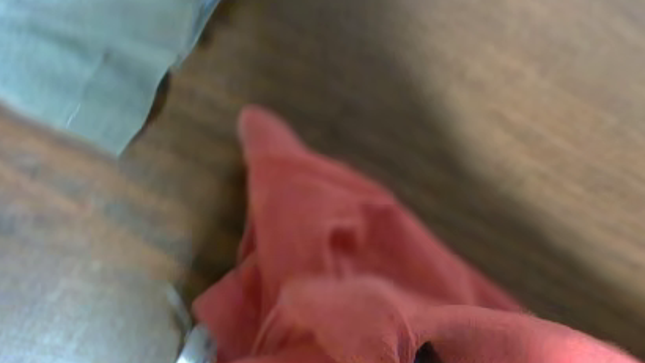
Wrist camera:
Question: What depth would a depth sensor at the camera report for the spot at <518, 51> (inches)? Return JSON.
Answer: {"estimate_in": 9.1}

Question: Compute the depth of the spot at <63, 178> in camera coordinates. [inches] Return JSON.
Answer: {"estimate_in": 6.9}

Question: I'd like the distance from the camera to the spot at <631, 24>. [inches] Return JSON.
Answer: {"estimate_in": 10.0}

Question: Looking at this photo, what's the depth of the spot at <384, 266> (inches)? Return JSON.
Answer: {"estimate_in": 7.7}

